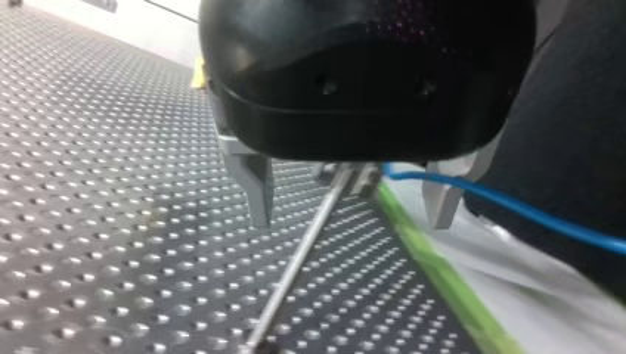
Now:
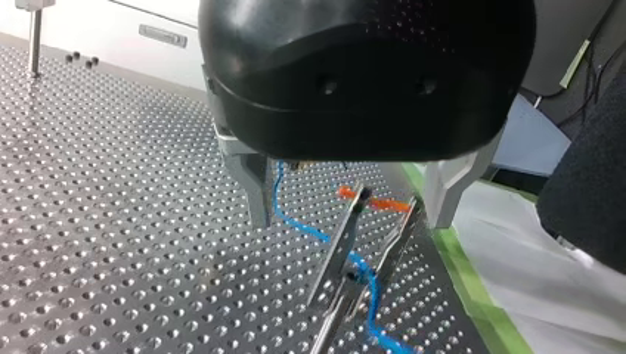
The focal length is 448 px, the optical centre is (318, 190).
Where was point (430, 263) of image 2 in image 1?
[377, 217]
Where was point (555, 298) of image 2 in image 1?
[484, 257]
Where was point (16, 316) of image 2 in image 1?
out of view
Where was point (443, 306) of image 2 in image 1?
[393, 250]
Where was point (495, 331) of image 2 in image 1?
[440, 273]
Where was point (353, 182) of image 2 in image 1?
hidden
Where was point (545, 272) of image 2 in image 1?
[473, 238]
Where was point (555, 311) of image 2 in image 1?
[486, 266]
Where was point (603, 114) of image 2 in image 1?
[520, 105]
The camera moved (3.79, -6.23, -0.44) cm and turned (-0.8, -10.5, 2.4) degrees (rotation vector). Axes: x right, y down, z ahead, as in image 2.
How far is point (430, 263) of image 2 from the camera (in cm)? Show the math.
In image 1: (377, 217)
Lens distortion: small
Without the rotation = (377, 217) rotated by (0.8, 10.5, -2.4) degrees = (465, 207)
Parallax in y = 207 - 263 = -56 px
Pixels from centre = 207 - 190 = 17 px
Depth = (focal length * move down - pixels from centre * move ahead) / parallax = (448 * (-6.23) - 17 * (-0.44)) / (-56) = (-2791.04 - (-7.48)) / (-56) = -2783.56 / (-56) = 49.7 cm
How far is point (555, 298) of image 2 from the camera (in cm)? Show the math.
In image 1: (484, 257)
Lens distortion: small
Without the rotation = (484, 257) rotated by (0.8, 10.5, -2.4) degrees = (588, 247)
Parallax in y = 247 - 298 = -51 px
Pixels from centre = 247 - 190 = 57 px
Depth = (focal length * move down - pixels from centre * move ahead) / parallax = (448 * (-6.23) - 57 * (-0.44)) / (-51) = (-2791.04 - (-25.08)) / (-51) = -2765.96 / (-51) = 54.2 cm
